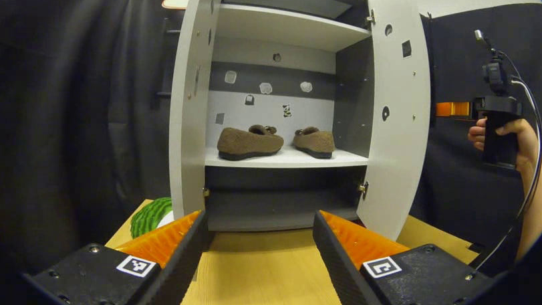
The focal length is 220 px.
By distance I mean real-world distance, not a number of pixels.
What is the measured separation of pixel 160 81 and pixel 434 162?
1386 mm

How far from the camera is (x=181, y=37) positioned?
19.3 cm

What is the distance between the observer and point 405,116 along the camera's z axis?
0.39m

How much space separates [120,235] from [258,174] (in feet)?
1.76

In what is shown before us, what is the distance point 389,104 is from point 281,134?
412 millimetres

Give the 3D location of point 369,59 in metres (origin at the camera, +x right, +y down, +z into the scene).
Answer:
(0.296, -0.298, 0.525)

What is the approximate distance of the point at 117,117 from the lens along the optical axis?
63.8cm

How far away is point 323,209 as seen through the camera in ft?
2.01

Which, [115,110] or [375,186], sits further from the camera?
[115,110]

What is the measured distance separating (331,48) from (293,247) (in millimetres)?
784

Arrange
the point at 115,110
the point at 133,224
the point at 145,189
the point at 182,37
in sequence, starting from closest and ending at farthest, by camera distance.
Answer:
the point at 182,37
the point at 133,224
the point at 115,110
the point at 145,189

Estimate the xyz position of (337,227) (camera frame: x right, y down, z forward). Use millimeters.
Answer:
(44, 57, 129)

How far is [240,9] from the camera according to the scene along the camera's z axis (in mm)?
421

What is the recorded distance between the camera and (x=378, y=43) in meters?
0.46

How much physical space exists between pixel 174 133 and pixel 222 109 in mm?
514

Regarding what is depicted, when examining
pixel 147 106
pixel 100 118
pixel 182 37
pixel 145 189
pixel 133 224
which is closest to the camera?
pixel 182 37

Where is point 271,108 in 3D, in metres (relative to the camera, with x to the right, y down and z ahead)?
(0.001, -0.175, 0.741)

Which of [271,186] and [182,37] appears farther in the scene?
[271,186]

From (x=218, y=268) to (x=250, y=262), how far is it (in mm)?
88

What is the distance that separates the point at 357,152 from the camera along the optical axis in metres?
0.63

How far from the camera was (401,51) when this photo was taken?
0.37m

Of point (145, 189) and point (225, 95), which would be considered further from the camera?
point (145, 189)

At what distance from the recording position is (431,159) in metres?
0.91
